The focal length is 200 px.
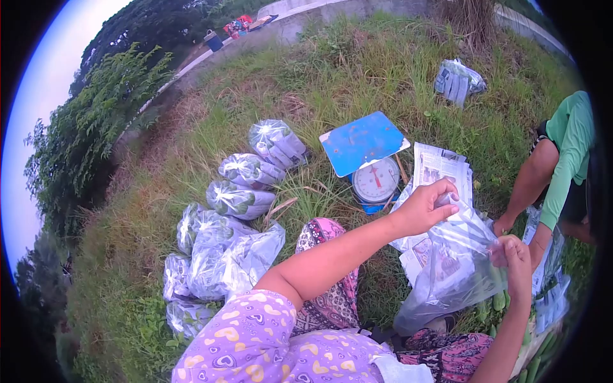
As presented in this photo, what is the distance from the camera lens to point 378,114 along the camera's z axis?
75.1 centimetres

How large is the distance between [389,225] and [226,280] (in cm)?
63.8

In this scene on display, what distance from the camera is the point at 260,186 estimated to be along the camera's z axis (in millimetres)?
1020

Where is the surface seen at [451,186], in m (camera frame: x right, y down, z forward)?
(0.230, -0.009, 0.241)

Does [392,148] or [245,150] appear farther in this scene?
[245,150]

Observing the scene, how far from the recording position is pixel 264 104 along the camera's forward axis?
1.380 meters

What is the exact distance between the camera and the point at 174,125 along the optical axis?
207.9 cm

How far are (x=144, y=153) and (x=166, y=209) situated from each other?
5.383ft

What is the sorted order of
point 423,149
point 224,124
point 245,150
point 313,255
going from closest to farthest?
point 313,255, point 423,149, point 245,150, point 224,124

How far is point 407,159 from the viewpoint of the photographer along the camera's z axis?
78.9 cm

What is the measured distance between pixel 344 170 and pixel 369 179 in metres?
0.168

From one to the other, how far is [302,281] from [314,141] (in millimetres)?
768

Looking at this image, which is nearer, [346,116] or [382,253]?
[382,253]

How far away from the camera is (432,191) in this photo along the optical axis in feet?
0.831

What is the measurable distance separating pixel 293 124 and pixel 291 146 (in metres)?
0.330

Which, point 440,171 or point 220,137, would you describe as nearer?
point 440,171

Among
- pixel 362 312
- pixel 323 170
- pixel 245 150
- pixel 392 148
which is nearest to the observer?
pixel 362 312

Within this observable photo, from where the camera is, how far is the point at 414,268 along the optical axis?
610 mm

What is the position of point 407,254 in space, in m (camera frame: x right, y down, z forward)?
(0.397, 0.240, 0.653)

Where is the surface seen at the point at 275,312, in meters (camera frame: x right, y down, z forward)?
(-0.038, 0.165, 0.231)

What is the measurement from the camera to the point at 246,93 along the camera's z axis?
175.6 cm

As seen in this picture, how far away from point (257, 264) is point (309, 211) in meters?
0.293

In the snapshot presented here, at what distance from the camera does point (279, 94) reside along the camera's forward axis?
5.166 feet
